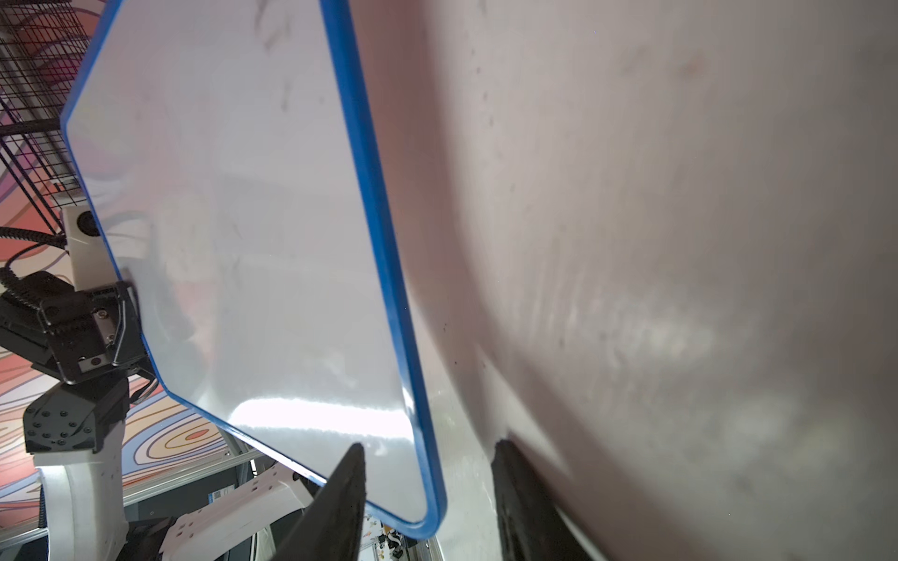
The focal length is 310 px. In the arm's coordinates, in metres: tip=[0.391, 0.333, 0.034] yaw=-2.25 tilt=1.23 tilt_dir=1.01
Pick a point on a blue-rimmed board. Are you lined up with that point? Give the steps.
Blue-rimmed board: at (220, 129)
Going straight down, the gripper lands at: (494, 438)
Error right in the image ≈ -0.078 m
Error up in the image ≈ 0.077 m
Image right, in the arm's axes = (cos(yaw), sin(yaw)) = (cos(-2.25), sin(-2.25)) = (-0.628, -0.778)
Image up, in the arm's axes = (-sin(yaw), cos(yaw)) = (0.778, -0.628)
Move = error right × image right + error up × image up = -0.078 × (-0.628, -0.778) + 0.077 × (0.778, -0.628) = (0.109, 0.012) m
Target = tip + move = (0.391, 0.333) + (0.109, 0.012) = (0.500, 0.345) m
Distance to move = √(0.109² + 0.012²) = 0.110 m
Lined up (within 0.02 m)? 0.110 ≥ 0.02, so no
